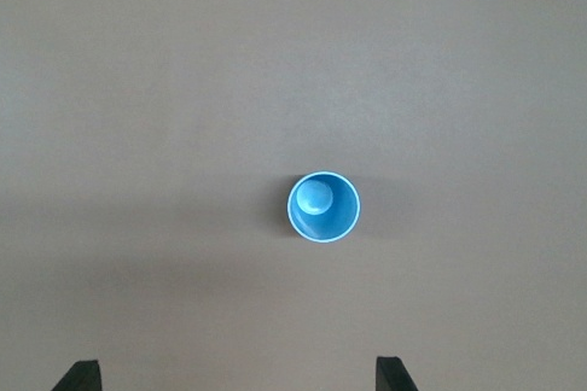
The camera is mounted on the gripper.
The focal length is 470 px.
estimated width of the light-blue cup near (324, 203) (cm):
9.1
